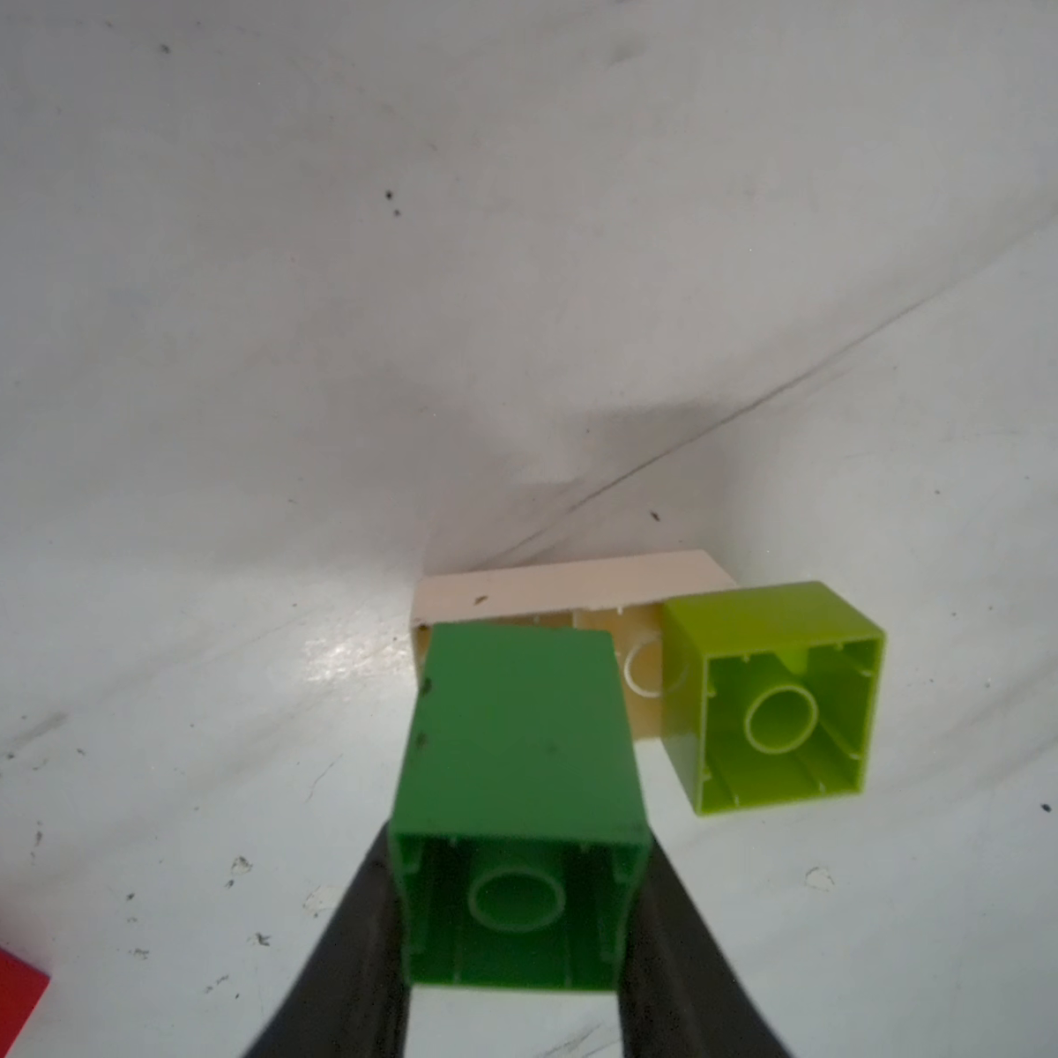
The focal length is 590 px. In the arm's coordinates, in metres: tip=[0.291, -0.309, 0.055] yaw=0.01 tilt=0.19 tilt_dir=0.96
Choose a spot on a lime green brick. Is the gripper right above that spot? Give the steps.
Lime green brick: at (769, 655)
Going straight down, the gripper lands at: (518, 851)
Error right in the image ≈ 0.045 m
Error up in the image ≈ 0.023 m
Image right, in the arm's axes = (cos(yaw), sin(yaw)) = (cos(0.01), sin(0.01)) = (1.000, 0.010)
Image up, in the arm's axes = (-sin(yaw), cos(yaw)) = (-0.010, 1.000)
Move = error right * image right + error up * image up = 0.045 * (1.000, 0.010) + 0.023 * (-0.010, 1.000) = (0.045, 0.023) m
Target = tip + move = (0.291, -0.309) + (0.045, 0.023) = (0.336, -0.286) m
Distance to move = sqrt(0.045^2 + 0.023^2) = 0.051 m
Lined up (within 0.02 m)? 0.051 >= 0.02, so no
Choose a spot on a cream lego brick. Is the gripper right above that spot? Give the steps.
Cream lego brick: at (605, 592)
Going straight down, the gripper lands at: (518, 851)
Error right in the image ≈ 0.020 m
Error up in the image ≈ 0.028 m
Image right, in the arm's axes = (cos(yaw), sin(yaw)) = (cos(0.01), sin(0.01)) = (1.000, 0.010)
Image up, in the arm's axes = (-sin(yaw), cos(yaw)) = (-0.010, 1.000)
Move = error right * image right + error up * image up = 0.020 * (1.000, 0.010) + 0.028 * (-0.010, 1.000) = (0.020, 0.028) m
Target = tip + move = (0.291, -0.309) + (0.020, 0.028) = (0.311, -0.281) m
Distance to move = sqrt(0.020^2 + 0.028^2) = 0.034 m
Lined up (within 0.02 m)? 0.034 >= 0.02, so no
